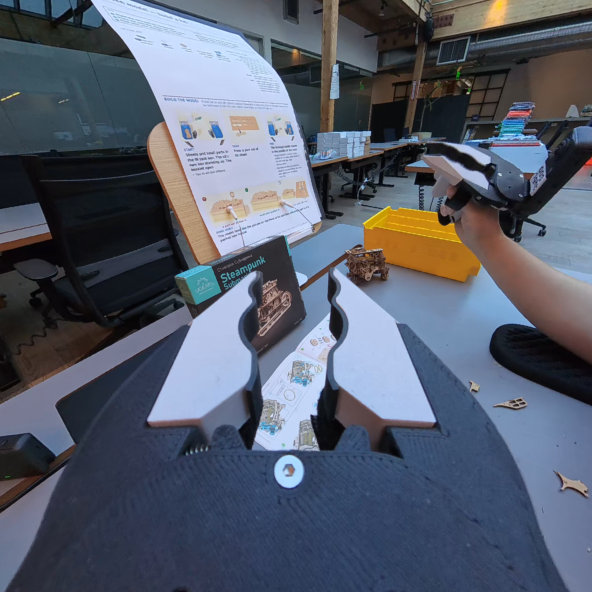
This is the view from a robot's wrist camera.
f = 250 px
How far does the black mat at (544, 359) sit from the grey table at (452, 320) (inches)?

6 inches

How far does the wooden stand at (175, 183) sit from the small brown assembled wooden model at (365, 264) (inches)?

17 inches

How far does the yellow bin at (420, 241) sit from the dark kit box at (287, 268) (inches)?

15 inches

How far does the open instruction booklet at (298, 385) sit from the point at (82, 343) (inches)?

68 inches

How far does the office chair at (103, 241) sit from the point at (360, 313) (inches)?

49 inches

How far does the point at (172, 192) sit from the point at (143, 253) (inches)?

38 inches

